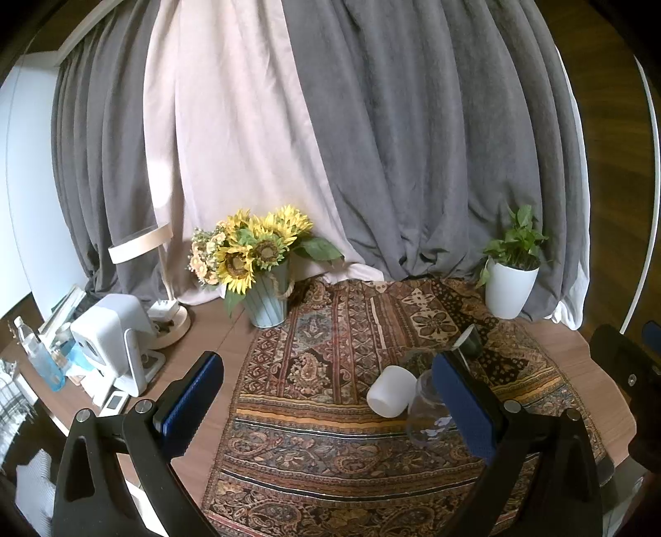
Q1. what is distance of point 152,238 to the camera
Give it in m. Round it. Format: JSON
A1. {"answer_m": 0.45}

Q2. From point 467,96, how far is point 152,238? Give it in m. Round it. Format: JSON
A2. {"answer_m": 0.81}

Q3. Report the depth value at point 467,96. Give it in m. Round it. Format: JSON
A3. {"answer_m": 0.43}

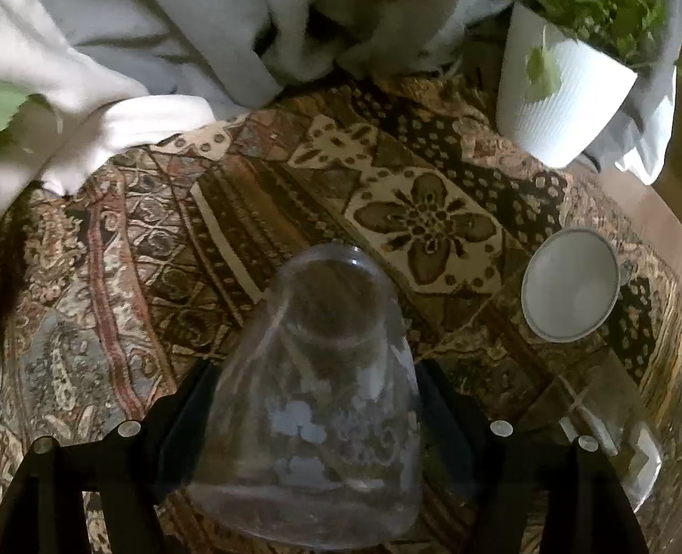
Q4. what is distance of point 136,187 to the camera
Give it in m. Round it. Format: JSON
A4. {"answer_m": 0.24}

Q5. From point 121,141, how far is point 300,471? Give it in m. Round it. Format: JSON
A5. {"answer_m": 0.29}

Q6. Report the depth value at point 50,252. Give it in m. Round it. Format: JSON
A6. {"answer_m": 0.20}

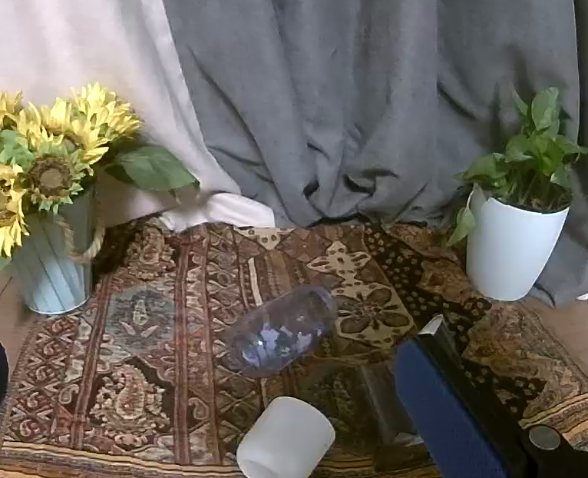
Q7. what is distance of point 405,95 to the camera
Give it in m. Round it. Format: JSON
A7. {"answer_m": 0.54}

Q8. From point 421,381, how far is point 133,90? Give it in m. Round it. Format: JSON
A8. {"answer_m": 0.54}

Q9. Report the depth value at point 143,121. Give it in m. Round it. Format: JSON
A9. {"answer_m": 0.57}

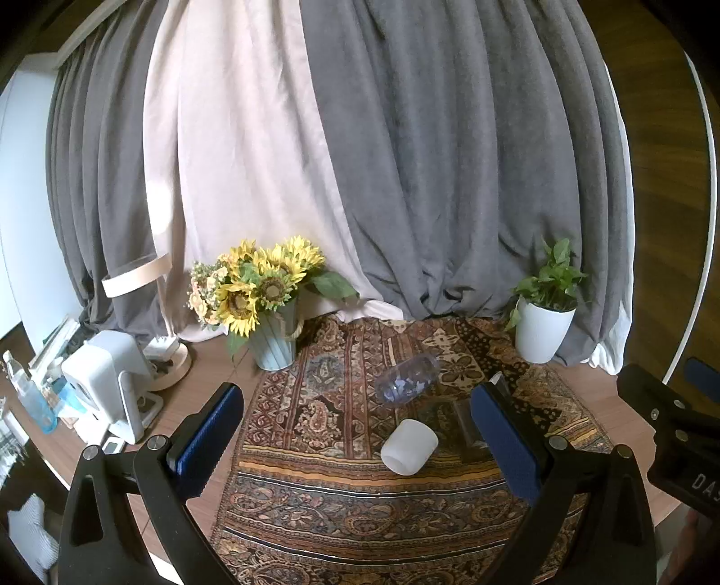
Q10. what is distance of point 324,516 to the camera
Give it in m. Round it. Format: JSON
A10. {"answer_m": 0.29}

Q11. From point 281,479, how far is point 220,523? Give it in m. Round it. Format: JSON
A11. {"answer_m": 0.12}

Q12. Report the depth value at point 548,196. Give it in m. Round it. Format: JSON
A12. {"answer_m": 0.44}

